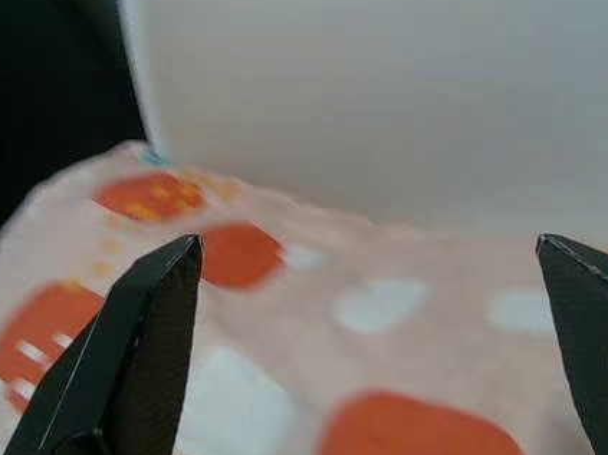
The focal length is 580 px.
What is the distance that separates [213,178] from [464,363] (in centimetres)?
22.0

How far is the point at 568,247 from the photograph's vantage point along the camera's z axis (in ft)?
0.336

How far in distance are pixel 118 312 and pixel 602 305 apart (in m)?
0.072

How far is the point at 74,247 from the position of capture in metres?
0.346

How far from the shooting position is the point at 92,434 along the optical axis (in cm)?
6.9

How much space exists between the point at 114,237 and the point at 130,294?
0.882ft

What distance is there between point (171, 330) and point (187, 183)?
0.293m

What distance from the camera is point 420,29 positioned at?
310mm

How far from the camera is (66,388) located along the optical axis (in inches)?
2.93

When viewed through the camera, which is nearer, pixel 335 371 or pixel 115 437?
pixel 115 437

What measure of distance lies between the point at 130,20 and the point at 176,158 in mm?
98

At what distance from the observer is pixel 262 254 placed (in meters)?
0.317

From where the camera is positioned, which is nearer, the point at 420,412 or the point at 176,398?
the point at 176,398

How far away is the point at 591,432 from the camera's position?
9.5 cm

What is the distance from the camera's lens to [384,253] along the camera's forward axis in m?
0.304

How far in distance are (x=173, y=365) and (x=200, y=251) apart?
0.98 inches

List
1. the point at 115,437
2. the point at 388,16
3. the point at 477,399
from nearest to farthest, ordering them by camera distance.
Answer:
1. the point at 115,437
2. the point at 477,399
3. the point at 388,16

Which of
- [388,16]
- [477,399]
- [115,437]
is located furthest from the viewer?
[388,16]

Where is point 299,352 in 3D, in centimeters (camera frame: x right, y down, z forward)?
(-0.2, 5.3, 25.3)

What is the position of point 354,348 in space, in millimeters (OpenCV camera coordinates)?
(21, 50, 246)

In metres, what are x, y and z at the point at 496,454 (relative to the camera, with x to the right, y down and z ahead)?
(0.060, 0.070, 0.184)

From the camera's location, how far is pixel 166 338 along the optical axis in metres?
0.091
